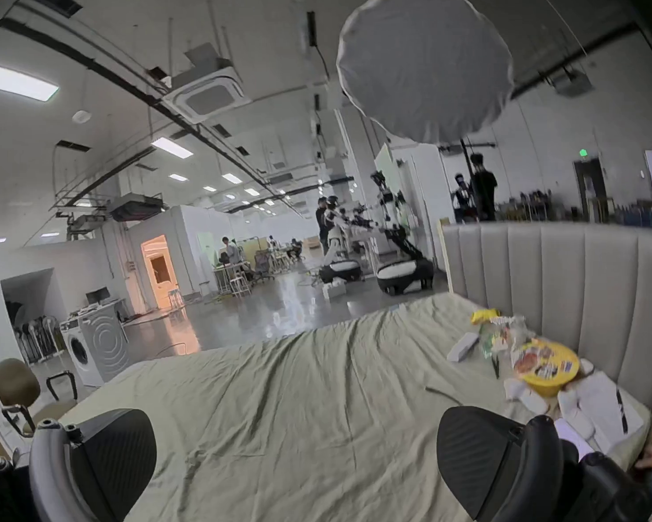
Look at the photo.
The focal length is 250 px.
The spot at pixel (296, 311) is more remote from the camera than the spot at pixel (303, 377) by 2.69 meters.
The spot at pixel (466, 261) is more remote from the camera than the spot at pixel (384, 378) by 0.34 meters.
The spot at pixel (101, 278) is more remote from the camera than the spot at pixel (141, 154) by 1.48 meters.
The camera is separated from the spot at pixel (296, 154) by 7.88 meters.
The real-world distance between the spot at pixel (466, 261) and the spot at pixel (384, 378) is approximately 0.66 meters.
